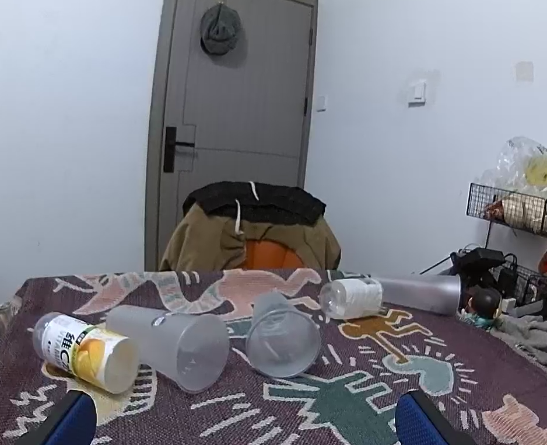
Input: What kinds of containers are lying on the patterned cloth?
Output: frosted cups and small bottles
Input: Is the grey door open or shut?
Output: shut
Input: Depth check: is the spot at column 393, row 175 in front of the yellow-labelled bottle at pixel column 86, row 352 from the camera's point of view?
Output: no
Input: Determine whether the spot at column 368, row 162 or the spot at column 188, row 419 is closer to the camera.
Output: In the comparison between the spot at column 368, row 162 and the spot at column 188, row 419, the closer to the camera is the spot at column 188, row 419.
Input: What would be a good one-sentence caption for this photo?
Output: Frosted cups and bottles lie on a colourful patterned cloth in a room with a grey door.
